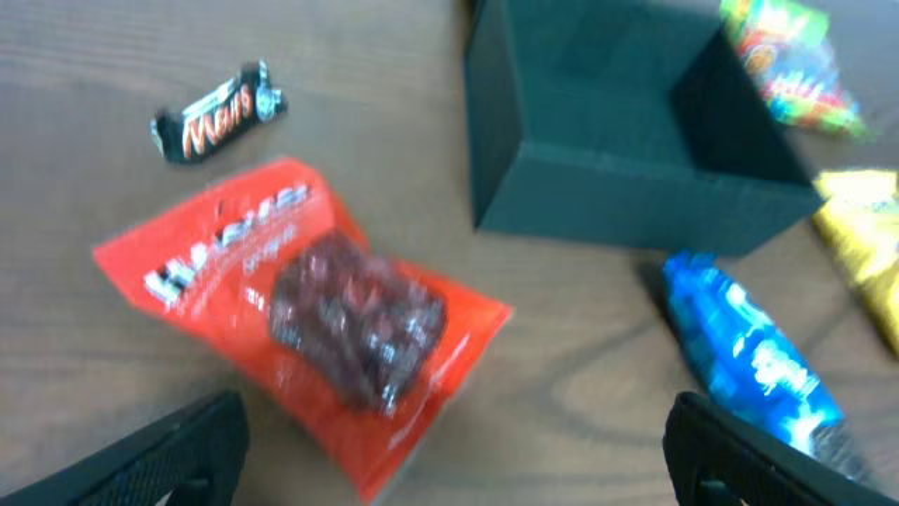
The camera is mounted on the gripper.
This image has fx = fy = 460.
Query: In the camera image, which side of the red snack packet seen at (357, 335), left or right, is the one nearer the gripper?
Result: right
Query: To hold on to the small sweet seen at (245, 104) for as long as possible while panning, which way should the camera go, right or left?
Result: left
